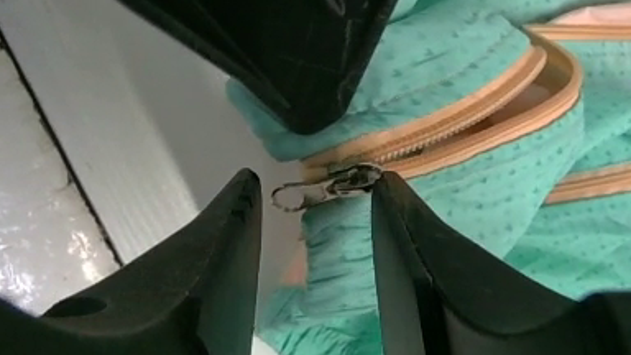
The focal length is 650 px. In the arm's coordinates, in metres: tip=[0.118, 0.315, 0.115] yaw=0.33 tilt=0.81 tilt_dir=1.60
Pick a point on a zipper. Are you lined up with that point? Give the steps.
Zipper: pixel (459, 132)
Spot straight below the gripper: (311, 182)
Gap right in the image ≈ 0.038 m
Gap up in the image ≈ 0.010 m
Image right, in the arm's axes = (cos(yaw), sin(yaw)) = (cos(0.33), sin(0.33)) = (0.946, 0.324)
Image up, in the arm's axes = (-sin(yaw), cos(yaw)) = (-0.324, 0.946)
Move = gap right × image right + gap up × image up = 0.038 × (0.946, 0.324) + 0.010 × (-0.324, 0.946) = (0.033, 0.022) m
Target = tip + move = (0.118, 0.315) + (0.033, 0.022) = (0.151, 0.337) m
Distance to move = √(0.033² + 0.022²) = 0.040 m
Lined up (within 0.02 m)? 0.040 ≥ 0.02, so no
